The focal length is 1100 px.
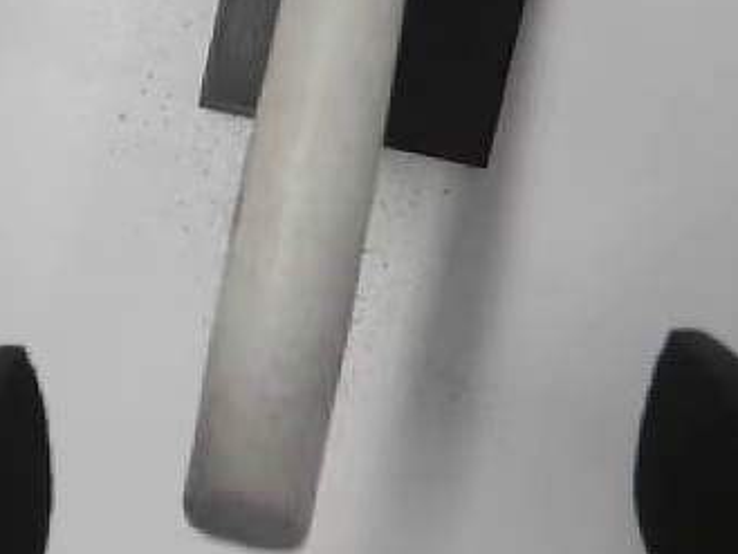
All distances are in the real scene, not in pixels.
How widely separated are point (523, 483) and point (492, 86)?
108 millimetres

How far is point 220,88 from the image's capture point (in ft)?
0.942

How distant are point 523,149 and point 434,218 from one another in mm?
30

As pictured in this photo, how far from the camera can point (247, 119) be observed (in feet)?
0.954

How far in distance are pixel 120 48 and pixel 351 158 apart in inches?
6.13

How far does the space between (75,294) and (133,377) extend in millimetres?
28

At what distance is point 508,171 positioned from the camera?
0.291 metres

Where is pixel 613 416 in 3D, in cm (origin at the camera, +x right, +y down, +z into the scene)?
(6.6, 3.7, 30.2)

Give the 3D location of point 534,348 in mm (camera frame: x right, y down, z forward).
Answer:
(45, 19, 299)

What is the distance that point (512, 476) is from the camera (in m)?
0.305

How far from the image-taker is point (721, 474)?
104 millimetres

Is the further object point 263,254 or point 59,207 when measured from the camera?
point 59,207

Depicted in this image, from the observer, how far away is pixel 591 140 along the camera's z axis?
289 mm

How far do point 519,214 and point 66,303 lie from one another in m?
0.125

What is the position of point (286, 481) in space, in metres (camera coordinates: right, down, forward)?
(-0.012, 0.028, 0.156)

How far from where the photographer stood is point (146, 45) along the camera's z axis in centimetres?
28.8

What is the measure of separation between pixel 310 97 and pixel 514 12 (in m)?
0.145

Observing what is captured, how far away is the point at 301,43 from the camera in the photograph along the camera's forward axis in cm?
15.1

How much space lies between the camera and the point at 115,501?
1.012 ft
